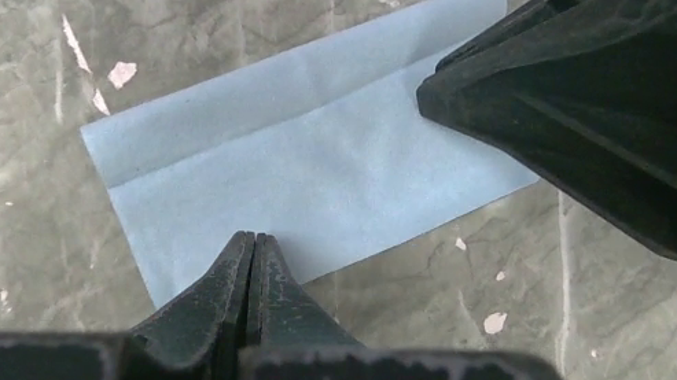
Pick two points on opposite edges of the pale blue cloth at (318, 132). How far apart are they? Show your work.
Actual span ≈ 6.7 cm
Edge pixels: (289, 51), (364, 256)
Apparent span = √((364 − 289)² + (256 − 51)²) = 218 px
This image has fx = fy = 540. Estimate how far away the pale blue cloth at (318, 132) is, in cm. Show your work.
Depth = focal length × actual span ÷ apparent span = 540 × 6.7 ÷ 218 = 16.6 cm
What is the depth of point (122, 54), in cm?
15.9
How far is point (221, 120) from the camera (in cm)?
16.1
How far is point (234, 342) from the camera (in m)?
0.078
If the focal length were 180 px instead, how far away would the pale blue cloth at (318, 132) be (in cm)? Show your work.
Depth = focal length × actual span ÷ apparent span = 180 × 6.7 ÷ 218 = 5.5 cm
